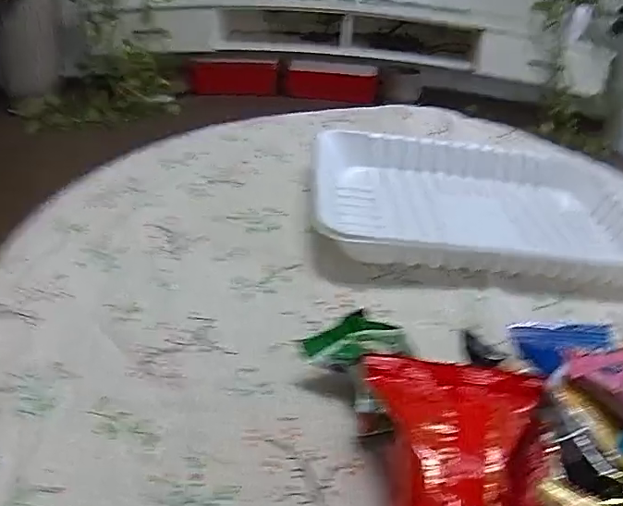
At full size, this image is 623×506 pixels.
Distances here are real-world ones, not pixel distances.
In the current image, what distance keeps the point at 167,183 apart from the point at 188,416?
11.21 inches

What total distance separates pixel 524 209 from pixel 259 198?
244 millimetres

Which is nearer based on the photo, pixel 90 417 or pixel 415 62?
pixel 90 417

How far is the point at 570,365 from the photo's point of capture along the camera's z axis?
268 mm

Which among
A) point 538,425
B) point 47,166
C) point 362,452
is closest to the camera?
point 538,425

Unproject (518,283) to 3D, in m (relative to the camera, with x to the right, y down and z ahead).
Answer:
(0.153, 0.020, 0.407)

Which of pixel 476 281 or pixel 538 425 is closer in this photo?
pixel 538 425

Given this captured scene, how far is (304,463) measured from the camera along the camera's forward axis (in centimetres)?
26.2

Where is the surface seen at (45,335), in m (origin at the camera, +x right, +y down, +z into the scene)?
(-0.169, 0.045, 0.334)

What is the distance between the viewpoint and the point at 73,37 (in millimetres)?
2131

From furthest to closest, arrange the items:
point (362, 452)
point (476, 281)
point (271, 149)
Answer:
point (271, 149), point (476, 281), point (362, 452)

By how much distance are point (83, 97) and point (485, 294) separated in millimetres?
2230

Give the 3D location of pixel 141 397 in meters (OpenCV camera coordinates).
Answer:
(-0.093, 0.075, 0.294)

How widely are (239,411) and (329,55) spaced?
2.128 metres

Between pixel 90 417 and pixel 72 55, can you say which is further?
pixel 72 55

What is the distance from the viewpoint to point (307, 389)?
12.05 inches

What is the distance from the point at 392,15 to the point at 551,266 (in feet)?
6.192

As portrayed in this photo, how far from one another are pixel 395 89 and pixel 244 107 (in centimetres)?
60.2

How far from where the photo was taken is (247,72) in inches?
87.94

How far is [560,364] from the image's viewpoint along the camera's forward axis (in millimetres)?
278

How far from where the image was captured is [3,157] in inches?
72.41

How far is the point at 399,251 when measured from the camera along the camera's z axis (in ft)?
1.290

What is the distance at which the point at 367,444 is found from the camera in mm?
273
